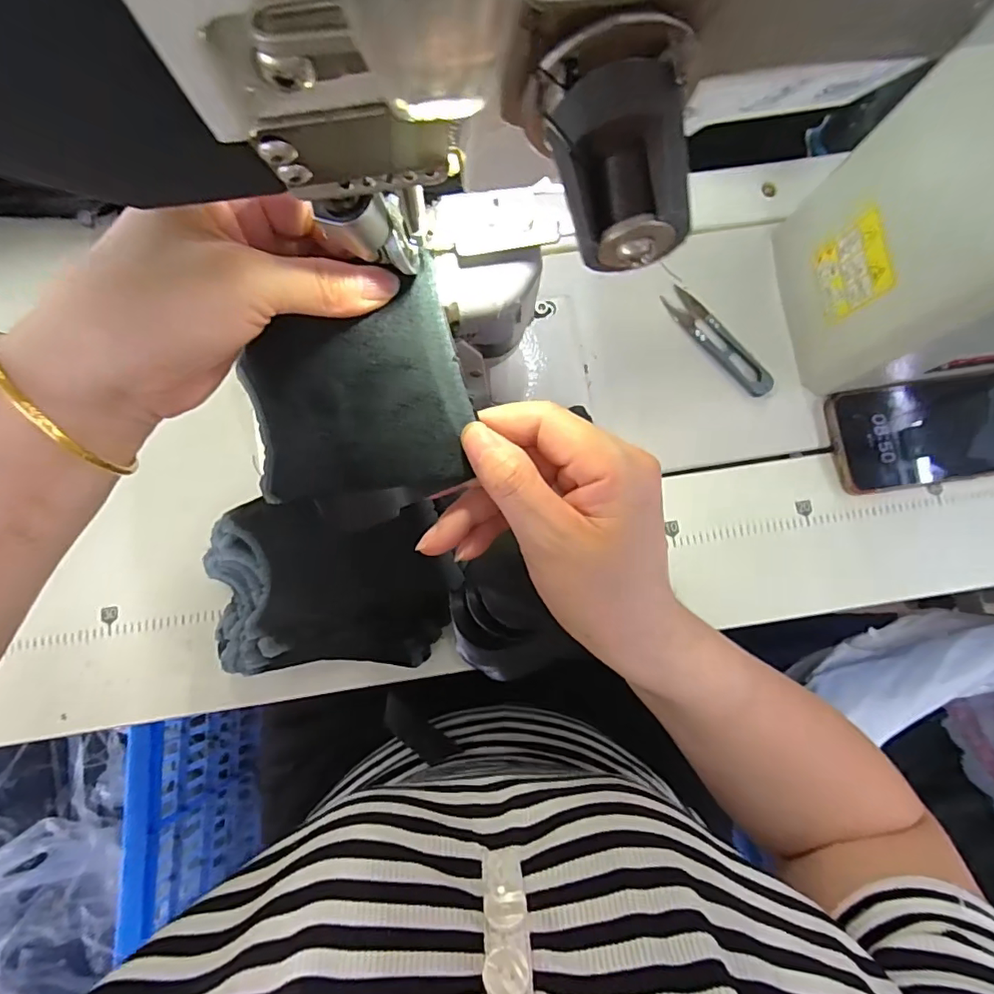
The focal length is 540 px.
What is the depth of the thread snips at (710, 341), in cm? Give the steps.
Opposite edges: (663, 296), (763, 396)
Actual size ≈ 10.5 cm
Size in the image = √((763 - 663)² + (396 - 296)²) = 141 px
Distance = focal length × actual size / size in the image = 540 × 10.5 / 141 = 40.2 cm
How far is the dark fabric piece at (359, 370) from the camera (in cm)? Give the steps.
Opposite edges: (403, 276), (464, 482)
Actual size ≈ 9.3 cm
Size in the image = √((464 - 403)² + (482 - 276)²) = 215 px
Distance = focal length × actual size / size in the image = 540 × 9.3 / 215 = 23.4 cm
